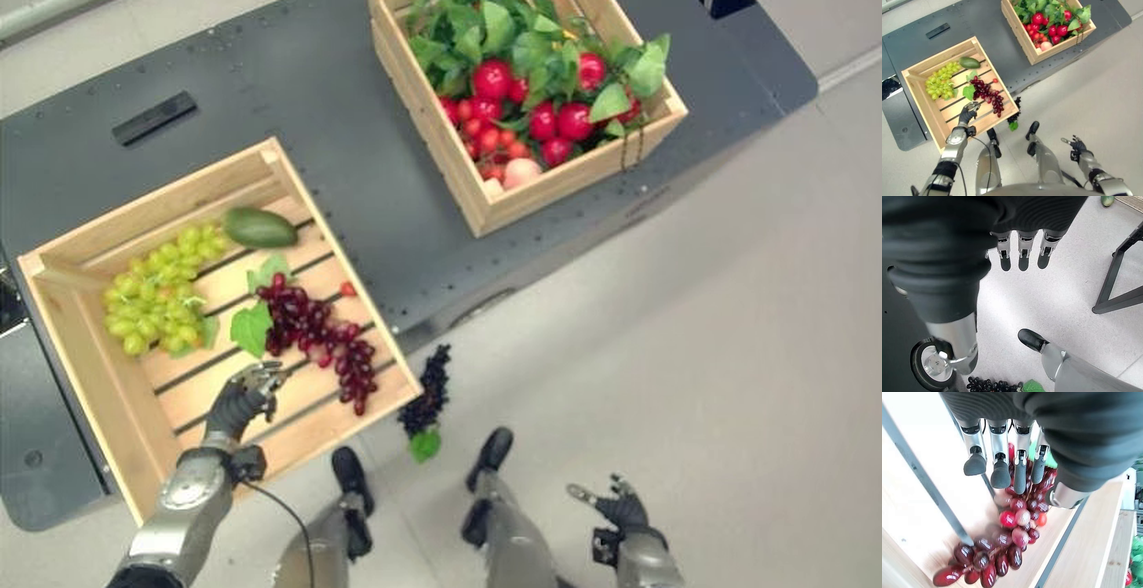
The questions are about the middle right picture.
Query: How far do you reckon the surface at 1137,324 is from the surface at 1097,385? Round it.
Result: 52 centimeters
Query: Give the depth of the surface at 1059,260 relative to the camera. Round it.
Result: 66 centimeters
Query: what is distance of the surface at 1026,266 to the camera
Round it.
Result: 20 centimeters
